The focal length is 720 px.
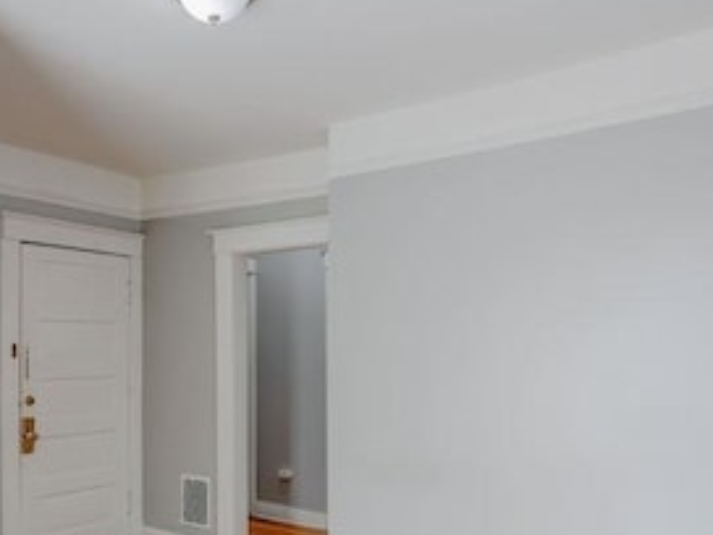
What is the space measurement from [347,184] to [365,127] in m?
0.30

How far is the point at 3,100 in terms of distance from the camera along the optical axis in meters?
3.43

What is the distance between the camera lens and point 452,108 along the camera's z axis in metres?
3.70

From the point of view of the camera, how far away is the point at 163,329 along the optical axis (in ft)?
16.2

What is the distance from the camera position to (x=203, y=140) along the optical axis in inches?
165

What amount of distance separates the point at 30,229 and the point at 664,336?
3483mm

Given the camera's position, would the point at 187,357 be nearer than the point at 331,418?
No

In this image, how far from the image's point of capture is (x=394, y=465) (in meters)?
3.65

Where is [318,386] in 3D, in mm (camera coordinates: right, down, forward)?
(-351, 1033, 6134)

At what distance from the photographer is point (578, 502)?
3.23 m

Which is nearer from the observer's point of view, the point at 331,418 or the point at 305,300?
the point at 331,418

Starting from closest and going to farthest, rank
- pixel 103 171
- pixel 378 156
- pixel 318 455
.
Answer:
1. pixel 378 156
2. pixel 103 171
3. pixel 318 455

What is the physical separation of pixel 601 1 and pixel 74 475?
12.6 feet

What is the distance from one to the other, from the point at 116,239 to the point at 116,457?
1.53m

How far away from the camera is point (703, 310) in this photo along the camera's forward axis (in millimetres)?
3125

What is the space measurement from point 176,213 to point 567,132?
262cm

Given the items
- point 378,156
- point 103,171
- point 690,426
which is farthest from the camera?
point 103,171

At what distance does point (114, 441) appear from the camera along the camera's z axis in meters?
4.74

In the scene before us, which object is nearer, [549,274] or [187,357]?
[549,274]

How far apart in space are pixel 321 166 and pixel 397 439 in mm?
1716

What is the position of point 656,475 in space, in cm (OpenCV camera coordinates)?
(118, 86, 312)

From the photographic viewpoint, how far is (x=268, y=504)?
20.2ft

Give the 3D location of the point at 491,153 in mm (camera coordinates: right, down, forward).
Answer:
(585, -504, 3619)
